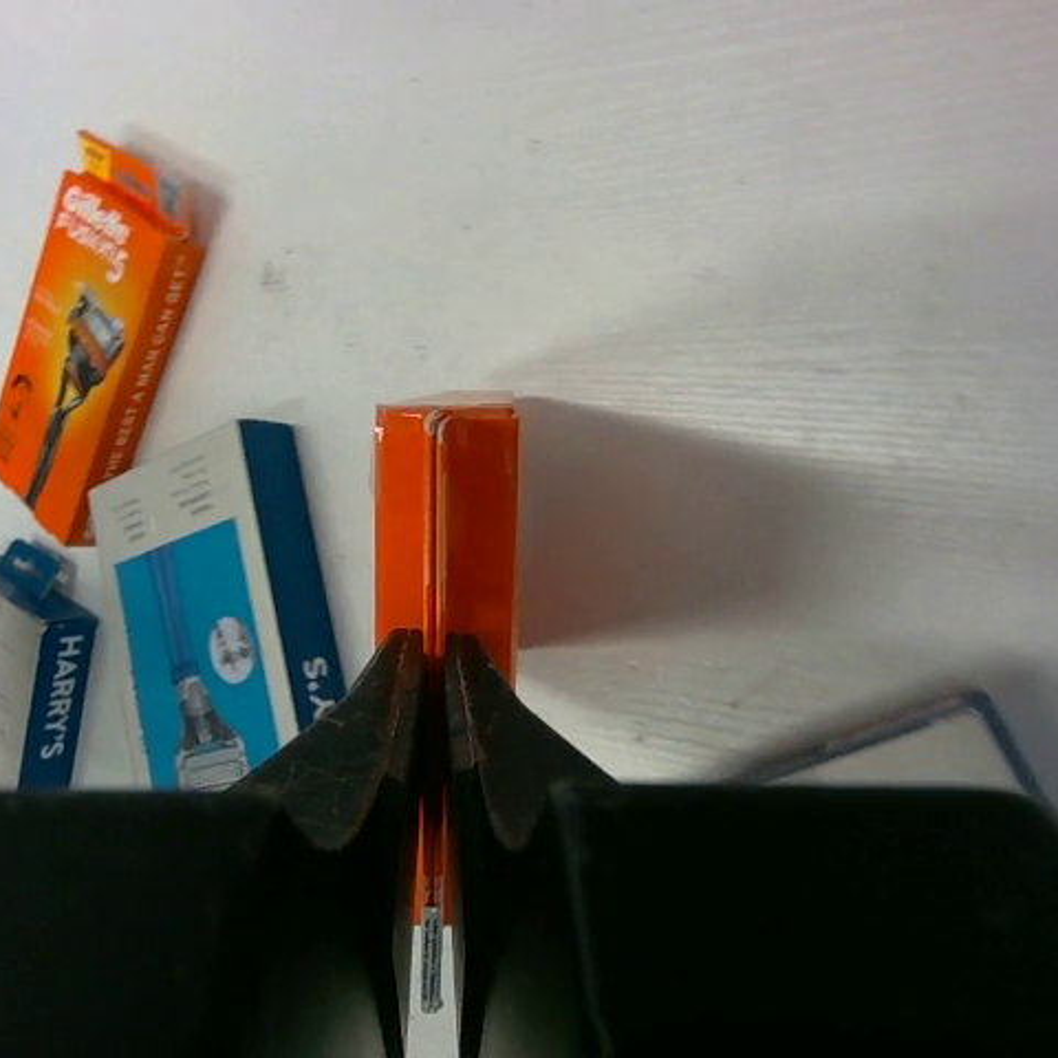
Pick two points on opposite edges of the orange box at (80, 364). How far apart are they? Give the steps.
Actual span ≈ 19.4 cm
Opposite edges: (31, 507), (151, 166)
Span in the image = √((151 − 31)² + (507 − 166)²) = 361 px
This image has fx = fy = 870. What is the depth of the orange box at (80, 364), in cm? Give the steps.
Distance = focal length × actual span ÷ span in the image = 870 × 19.4 ÷ 361 = 46.8 cm
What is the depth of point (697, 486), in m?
0.29
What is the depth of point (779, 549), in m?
0.28
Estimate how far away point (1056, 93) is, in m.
0.23
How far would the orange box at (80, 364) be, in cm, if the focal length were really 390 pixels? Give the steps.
Distance = focal length × actual span ÷ span in the image = 390 × 19.4 ÷ 361 = 21.0 cm
